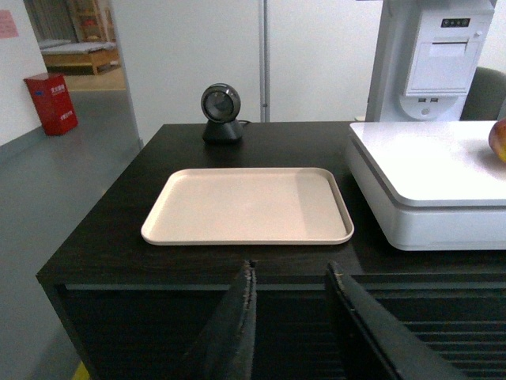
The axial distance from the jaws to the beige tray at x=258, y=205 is 368 millimeters.
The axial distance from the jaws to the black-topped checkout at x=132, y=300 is 210 millimeters.
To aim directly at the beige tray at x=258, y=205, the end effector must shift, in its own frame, down.
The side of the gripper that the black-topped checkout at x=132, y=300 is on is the left.
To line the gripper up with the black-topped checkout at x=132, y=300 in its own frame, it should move 171 millimeters to the left and 253 millimeters down.
